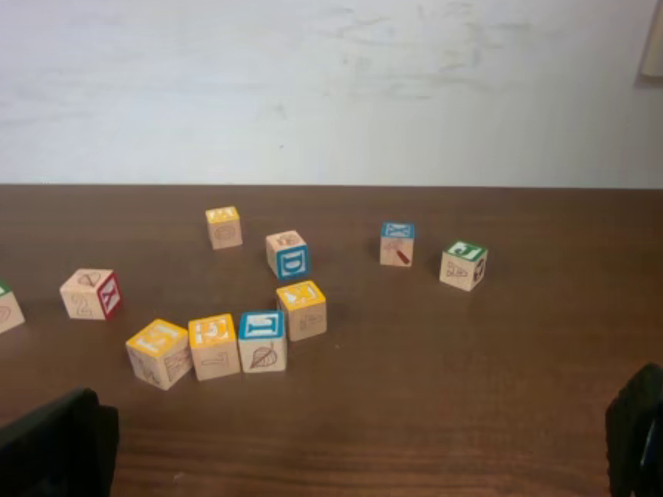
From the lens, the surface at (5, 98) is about 58.8 centimetres away.
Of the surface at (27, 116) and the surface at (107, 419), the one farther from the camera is the surface at (27, 116).
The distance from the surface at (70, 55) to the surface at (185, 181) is 19.3 centimetres.
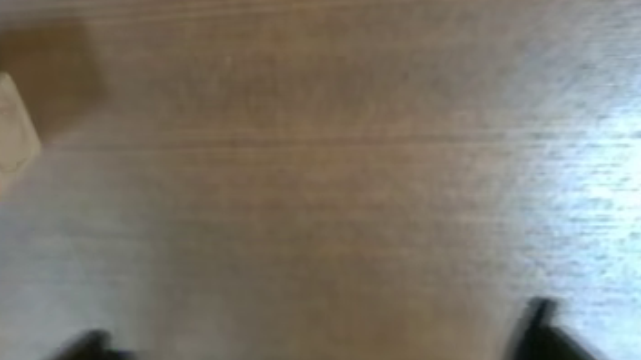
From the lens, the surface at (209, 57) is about 17.3 centimetres away.
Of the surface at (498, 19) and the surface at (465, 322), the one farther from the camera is the surface at (465, 322).
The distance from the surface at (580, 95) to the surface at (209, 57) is 10.7 centimetres.
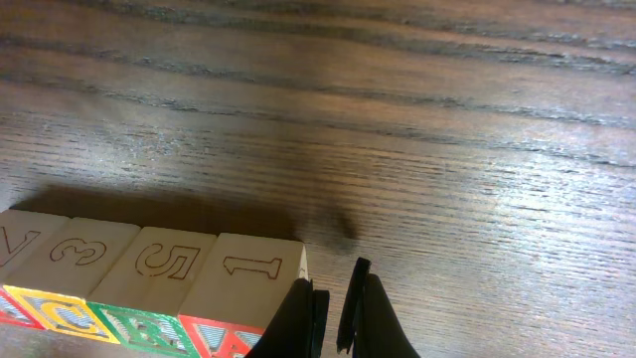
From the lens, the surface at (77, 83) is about 8.2 centimetres away.
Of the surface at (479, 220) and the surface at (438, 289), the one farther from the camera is the surface at (438, 289).
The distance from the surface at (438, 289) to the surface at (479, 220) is 3.4 centimetres.
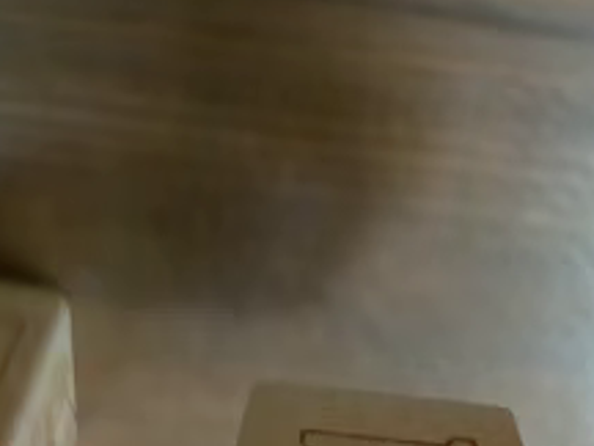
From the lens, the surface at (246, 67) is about 10.2 centimetres away.
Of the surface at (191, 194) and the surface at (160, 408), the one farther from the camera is the surface at (160, 408).
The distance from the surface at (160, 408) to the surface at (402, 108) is 6.1 centimetres.
